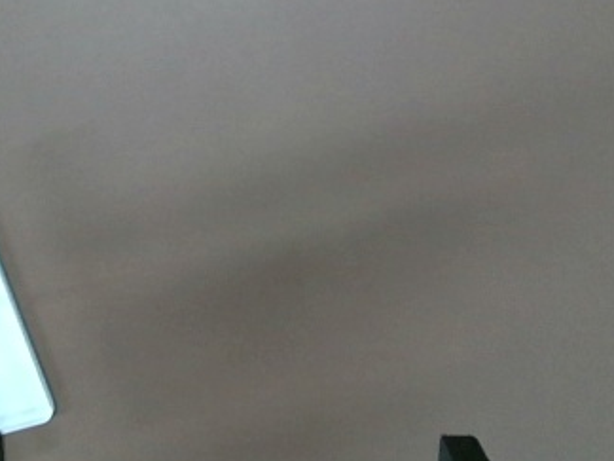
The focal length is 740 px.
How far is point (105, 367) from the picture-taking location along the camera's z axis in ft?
1.97

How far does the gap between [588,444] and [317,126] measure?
35.4 centimetres

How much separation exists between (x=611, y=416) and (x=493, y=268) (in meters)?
0.17

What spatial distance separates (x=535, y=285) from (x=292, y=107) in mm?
241

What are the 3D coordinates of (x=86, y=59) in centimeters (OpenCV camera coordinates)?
(-16.5, -12.8, 53.5)

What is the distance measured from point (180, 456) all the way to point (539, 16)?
0.45 meters

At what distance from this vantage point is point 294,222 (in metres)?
0.58

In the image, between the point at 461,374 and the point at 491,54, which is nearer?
the point at 491,54

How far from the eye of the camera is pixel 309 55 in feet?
1.78

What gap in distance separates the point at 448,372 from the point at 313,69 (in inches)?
10.63

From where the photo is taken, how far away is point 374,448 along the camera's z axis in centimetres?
63.2

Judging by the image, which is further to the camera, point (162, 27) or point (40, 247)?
point (40, 247)

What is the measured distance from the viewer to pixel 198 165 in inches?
22.07

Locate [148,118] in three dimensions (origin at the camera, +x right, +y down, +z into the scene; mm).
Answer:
(-120, -85, 549)

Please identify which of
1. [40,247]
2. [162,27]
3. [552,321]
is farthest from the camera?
[552,321]

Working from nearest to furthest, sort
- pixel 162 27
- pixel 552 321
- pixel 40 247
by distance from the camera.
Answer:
pixel 162 27 → pixel 40 247 → pixel 552 321

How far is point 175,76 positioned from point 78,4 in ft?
0.29

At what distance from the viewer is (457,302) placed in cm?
60.1

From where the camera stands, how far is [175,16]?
530 millimetres

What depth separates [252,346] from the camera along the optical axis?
1.975 feet

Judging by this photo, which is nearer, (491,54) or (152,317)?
(491,54)

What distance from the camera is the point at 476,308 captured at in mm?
603

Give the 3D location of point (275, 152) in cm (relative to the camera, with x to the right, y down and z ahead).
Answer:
(-2.4, -6.0, 56.1)
